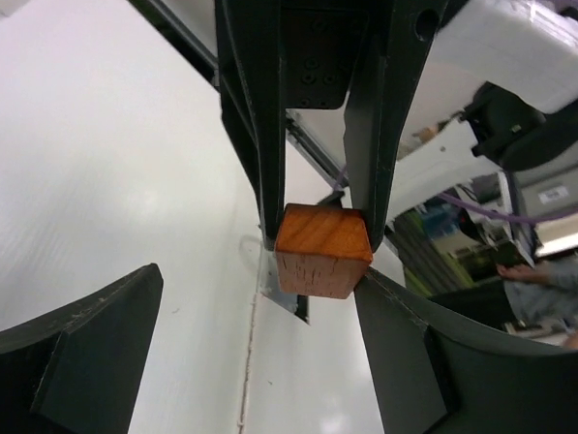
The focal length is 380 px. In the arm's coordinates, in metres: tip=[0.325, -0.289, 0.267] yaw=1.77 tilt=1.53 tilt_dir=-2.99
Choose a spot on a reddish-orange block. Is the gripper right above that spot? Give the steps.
Reddish-orange block: at (322, 248)
Where the gripper would land: (254, 273)
Offset right in the picture ≈ -0.008 m, ignoring height (the point only appears right of the landing spot because of the viewpoint)
Offset up in the picture ≈ -0.011 m, ignoring height (the point only appears above the landing spot because of the viewpoint)
Picture right, in the arm's axes = (cos(yaw), sin(yaw)) = (cos(1.77), sin(1.77)) = (-0.198, 0.980)
Picture up, in the arm's axes = (-sin(yaw), cos(yaw)) = (-0.980, -0.198)
Move = offset right × picture right + offset up × picture up = -0.008 × (-0.198, 0.980) + (-0.011) × (-0.980, -0.198) = (0.012, -0.006) m
New position = tip + move = (0.325, -0.289) + (0.012, -0.006) = (0.337, -0.295) m
Distance to move = √(0.012² + (-0.006)²) = 0.013 m
Lined up (within 0.02 m)? 0.013 < 0.02, so yes
